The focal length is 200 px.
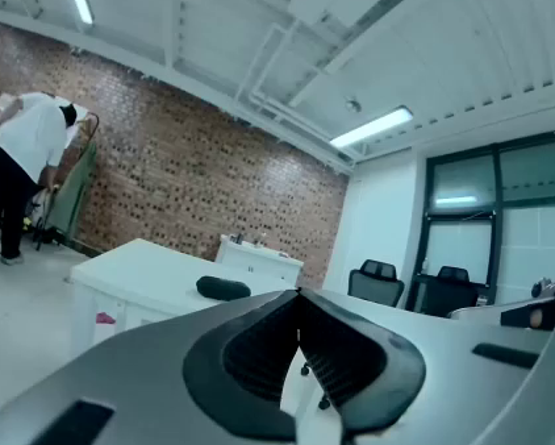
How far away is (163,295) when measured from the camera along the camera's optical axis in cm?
46.0

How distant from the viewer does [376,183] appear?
2800 millimetres

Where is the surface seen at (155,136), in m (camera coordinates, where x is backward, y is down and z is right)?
(-2.175, -1.035, -1.559)

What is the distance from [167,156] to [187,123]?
0.513m

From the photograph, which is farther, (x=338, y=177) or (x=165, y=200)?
(x=338, y=177)

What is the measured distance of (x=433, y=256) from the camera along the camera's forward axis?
6.784ft

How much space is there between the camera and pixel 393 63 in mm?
1392

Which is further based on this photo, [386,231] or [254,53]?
[386,231]

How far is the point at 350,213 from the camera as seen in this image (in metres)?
3.129

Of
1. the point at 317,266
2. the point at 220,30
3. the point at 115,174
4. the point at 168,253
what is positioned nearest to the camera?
the point at 168,253

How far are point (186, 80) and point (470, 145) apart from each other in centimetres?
387.1

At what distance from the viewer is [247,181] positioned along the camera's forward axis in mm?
2687

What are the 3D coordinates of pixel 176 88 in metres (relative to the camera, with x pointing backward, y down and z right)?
(-2.210, -1.765, -1.418)

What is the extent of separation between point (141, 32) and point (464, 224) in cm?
481.4

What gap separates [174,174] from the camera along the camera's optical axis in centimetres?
230.6

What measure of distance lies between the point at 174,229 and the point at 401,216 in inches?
112.00

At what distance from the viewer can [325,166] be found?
10.505 ft

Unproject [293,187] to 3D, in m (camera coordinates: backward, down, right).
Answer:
(-2.972, -0.525, 0.248)

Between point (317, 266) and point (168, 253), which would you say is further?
point (317, 266)

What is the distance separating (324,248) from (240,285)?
9.067ft

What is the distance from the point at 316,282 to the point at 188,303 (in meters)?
2.921

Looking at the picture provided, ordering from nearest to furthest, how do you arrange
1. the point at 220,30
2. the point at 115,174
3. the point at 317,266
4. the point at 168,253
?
the point at 168,253 → the point at 220,30 → the point at 115,174 → the point at 317,266

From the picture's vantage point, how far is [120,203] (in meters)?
2.070
